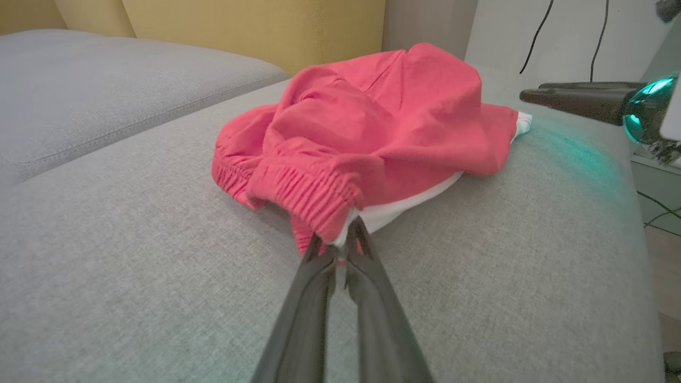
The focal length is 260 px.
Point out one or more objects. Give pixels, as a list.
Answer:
- gathered waistband [308,194]

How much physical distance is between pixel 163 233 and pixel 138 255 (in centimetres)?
1.7

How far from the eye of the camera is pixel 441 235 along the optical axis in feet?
0.518

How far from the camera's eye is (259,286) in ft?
0.420

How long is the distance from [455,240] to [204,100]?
501 millimetres

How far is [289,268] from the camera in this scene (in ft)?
0.443

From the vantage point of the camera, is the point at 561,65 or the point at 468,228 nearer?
the point at 468,228

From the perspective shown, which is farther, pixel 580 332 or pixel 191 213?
pixel 191 213

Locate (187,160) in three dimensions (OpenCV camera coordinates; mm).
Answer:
(-128, -36, 213)

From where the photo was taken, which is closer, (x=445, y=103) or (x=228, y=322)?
(x=228, y=322)

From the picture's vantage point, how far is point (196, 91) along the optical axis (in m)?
0.472

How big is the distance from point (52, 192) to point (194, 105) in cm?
32.1

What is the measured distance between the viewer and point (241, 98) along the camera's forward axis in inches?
13.48

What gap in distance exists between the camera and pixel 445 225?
0.535 feet

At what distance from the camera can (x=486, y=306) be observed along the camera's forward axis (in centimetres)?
12.9

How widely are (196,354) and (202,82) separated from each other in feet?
1.725

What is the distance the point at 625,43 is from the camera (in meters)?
0.630

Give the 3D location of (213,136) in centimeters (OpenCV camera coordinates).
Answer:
(-12.2, -6.4, 24.6)
